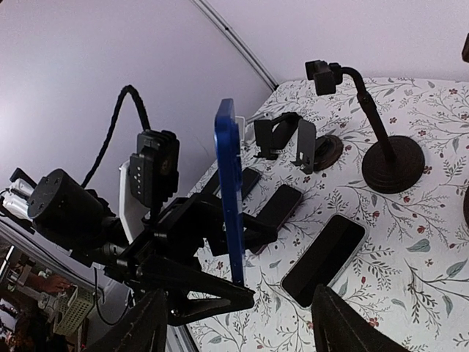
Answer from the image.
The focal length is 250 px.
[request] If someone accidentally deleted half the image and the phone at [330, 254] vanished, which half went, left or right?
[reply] Right.
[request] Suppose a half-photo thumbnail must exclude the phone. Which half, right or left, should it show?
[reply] Left.
